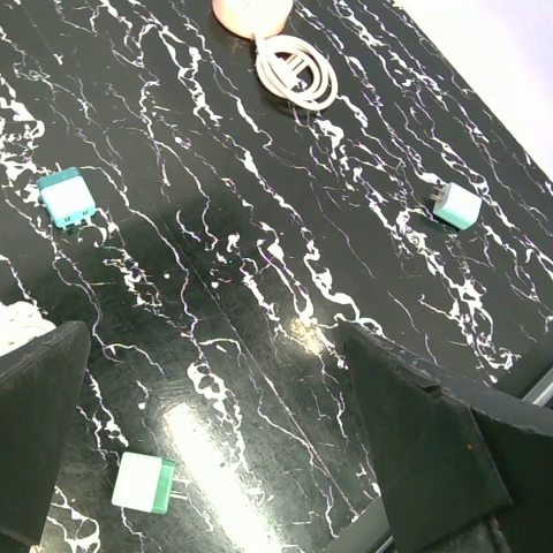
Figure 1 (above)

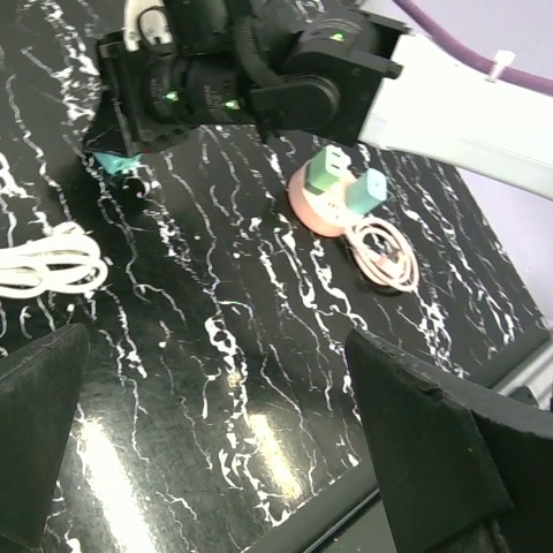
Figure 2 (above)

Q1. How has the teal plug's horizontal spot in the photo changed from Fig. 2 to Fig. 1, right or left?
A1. right

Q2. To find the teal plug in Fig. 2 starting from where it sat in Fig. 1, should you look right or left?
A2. left

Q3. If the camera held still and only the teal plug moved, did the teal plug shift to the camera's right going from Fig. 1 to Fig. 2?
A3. no

